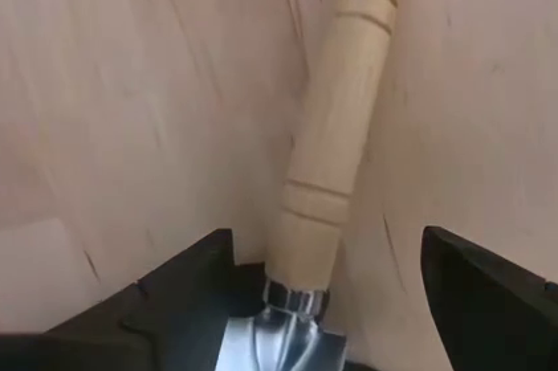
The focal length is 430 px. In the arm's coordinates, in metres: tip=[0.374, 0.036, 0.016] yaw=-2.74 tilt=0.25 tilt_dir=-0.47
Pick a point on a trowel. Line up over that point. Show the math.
Trowel: pixel (326, 170)
Going straight down, the gripper lands at: (331, 243)
Error right in the picture ≈ -0.002 m
Error up in the picture ≈ 0.019 m
Picture right, in the arm's axes = (cos(yaw), sin(yaw)) = (cos(-2.74), sin(-2.74)) = (-0.920, -0.391)
Picture up, in the arm's axes = (-sin(yaw), cos(yaw)) = (0.391, -0.920)
Move = error right * picture right + error up * picture up = -0.002 * (-0.920, -0.391) + 0.019 * (0.391, -0.920) = (0.009, -0.017) m
Goal = tip + move = (0.374, 0.036) + (0.009, -0.017) = (0.383, 0.019) m
Length of the move = sqrt(0.009^2 + (-0.017)^2) = 0.019 m
Lined up before the move (within 0.02 m)? 0.019 < 0.02, so yes
